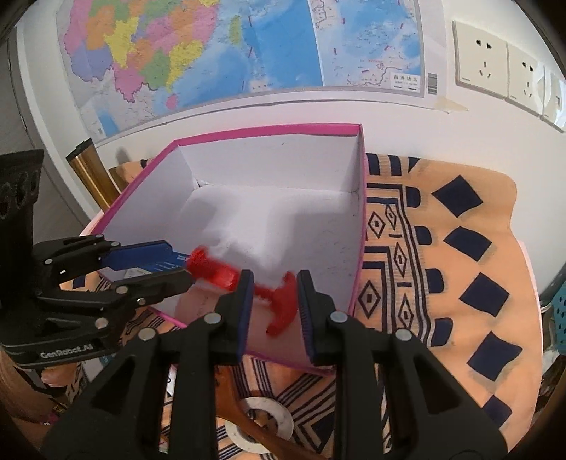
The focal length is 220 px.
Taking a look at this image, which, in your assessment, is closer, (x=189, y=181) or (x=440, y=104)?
(x=440, y=104)

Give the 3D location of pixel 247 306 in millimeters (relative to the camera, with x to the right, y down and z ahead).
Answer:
(-12, 36, 88)

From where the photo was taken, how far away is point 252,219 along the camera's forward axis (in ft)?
0.98

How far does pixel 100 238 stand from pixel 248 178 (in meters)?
0.24

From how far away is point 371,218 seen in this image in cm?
26.3

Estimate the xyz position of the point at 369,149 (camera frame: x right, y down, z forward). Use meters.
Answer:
(0.131, -0.100, 0.271)

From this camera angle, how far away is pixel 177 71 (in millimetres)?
276

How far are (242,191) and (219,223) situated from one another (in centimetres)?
6.8

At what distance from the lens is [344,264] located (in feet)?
0.73

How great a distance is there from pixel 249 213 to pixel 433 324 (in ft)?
0.88

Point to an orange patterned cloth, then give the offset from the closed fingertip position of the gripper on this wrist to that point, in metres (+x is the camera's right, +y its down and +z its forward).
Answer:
(460, 230), offset (0.249, -0.025, 0.086)

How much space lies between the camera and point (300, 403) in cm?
13.6

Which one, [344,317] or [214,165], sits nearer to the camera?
[344,317]

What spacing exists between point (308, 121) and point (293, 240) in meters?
0.17

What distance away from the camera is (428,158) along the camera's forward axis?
0.24 m

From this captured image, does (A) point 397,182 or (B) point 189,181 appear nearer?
(A) point 397,182

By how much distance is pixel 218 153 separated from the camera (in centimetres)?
31.5

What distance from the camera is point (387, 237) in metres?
0.24
